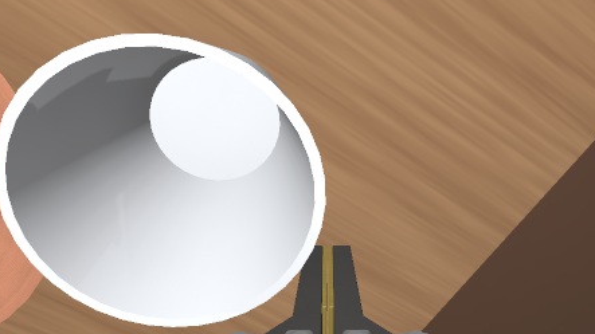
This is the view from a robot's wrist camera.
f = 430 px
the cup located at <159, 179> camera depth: 18.3 centimeters
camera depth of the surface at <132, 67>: 14.2 centimeters
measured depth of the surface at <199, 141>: 19.1 centimeters
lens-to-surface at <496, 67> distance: 18.1 centimeters
